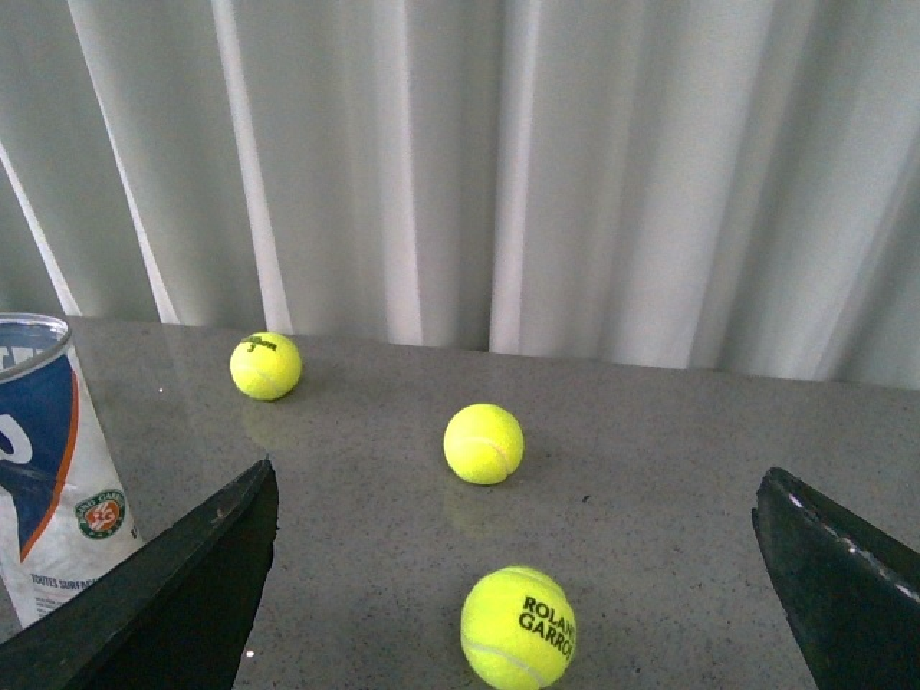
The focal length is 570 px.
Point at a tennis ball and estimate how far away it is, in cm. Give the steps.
Position in the image: (519, 636)
Edge pixels: (462, 628), (575, 628)
Size in the image = 575 - 462 = 113 px
Real size ≈ 6.3 cm
Depth = focal length * real size / size in the image = 570 * 6.3 / 113 = 31.8 cm
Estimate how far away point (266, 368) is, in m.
0.560
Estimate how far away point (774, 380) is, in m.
0.652
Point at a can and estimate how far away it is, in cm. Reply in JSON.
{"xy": [68, 531], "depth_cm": 26.8}
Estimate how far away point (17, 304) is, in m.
0.761
